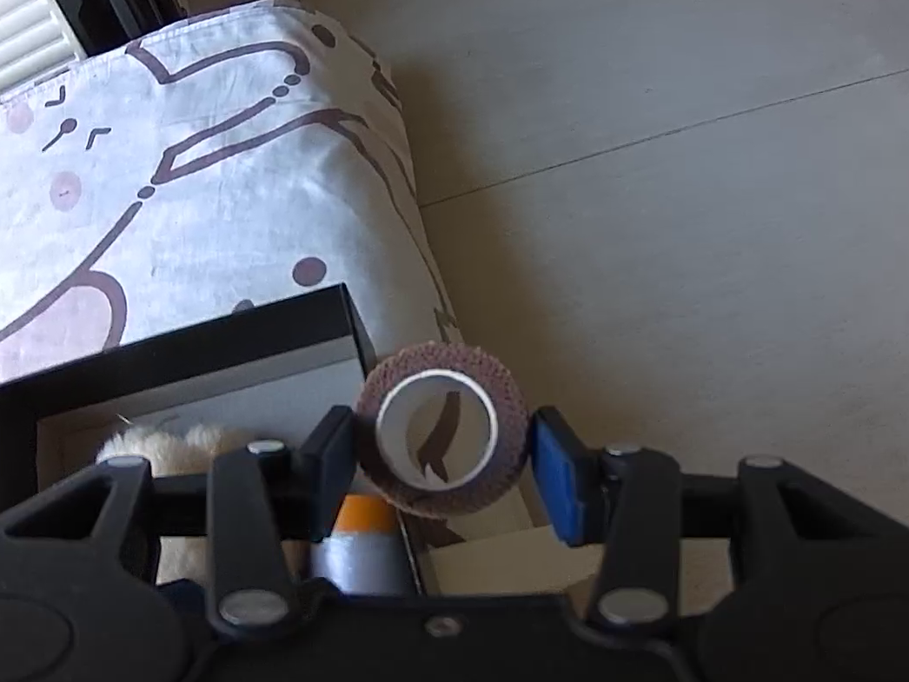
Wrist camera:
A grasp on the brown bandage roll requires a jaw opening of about 3 cm.
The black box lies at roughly 30 cm from the camera.
